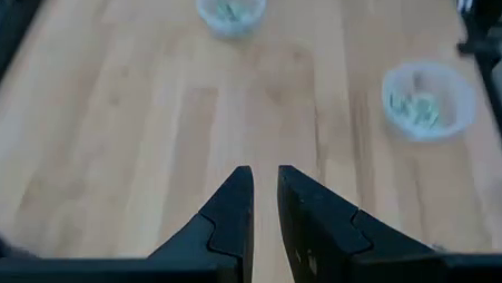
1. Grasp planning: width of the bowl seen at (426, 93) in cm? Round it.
11
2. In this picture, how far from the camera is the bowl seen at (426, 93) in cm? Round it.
49
